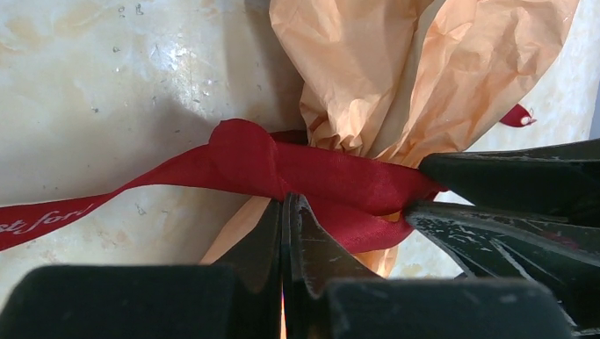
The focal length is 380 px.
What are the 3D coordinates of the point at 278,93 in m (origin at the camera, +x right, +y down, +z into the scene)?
(-0.012, -0.041, 0.203)

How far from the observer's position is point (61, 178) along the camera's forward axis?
150 millimetres

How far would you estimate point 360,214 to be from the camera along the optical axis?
6.93 inches

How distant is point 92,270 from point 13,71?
13.7cm

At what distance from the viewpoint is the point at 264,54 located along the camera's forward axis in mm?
192

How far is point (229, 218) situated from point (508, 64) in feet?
0.558

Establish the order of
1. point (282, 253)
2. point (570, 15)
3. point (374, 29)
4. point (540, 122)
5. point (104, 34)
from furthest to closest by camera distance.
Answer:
1. point (540, 122)
2. point (570, 15)
3. point (374, 29)
4. point (104, 34)
5. point (282, 253)

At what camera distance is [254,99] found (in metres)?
0.195

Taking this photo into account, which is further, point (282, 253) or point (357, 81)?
point (357, 81)

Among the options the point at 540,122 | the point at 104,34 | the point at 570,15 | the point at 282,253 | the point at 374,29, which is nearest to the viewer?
the point at 282,253

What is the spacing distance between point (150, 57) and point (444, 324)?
160 mm

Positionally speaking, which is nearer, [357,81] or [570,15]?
[357,81]

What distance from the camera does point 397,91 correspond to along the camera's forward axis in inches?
6.97

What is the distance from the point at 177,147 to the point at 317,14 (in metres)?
0.088

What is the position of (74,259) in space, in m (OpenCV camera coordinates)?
(-0.098, 0.039, 0.162)

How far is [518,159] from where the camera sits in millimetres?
179

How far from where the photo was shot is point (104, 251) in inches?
6.65

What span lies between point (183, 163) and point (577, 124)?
52.0cm

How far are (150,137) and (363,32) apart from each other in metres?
0.106

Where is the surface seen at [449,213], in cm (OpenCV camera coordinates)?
(6.6, 1.9, 16.9)

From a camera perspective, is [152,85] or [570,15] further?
[570,15]

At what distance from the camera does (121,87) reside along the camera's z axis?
155 millimetres

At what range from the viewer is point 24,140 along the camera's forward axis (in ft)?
0.456
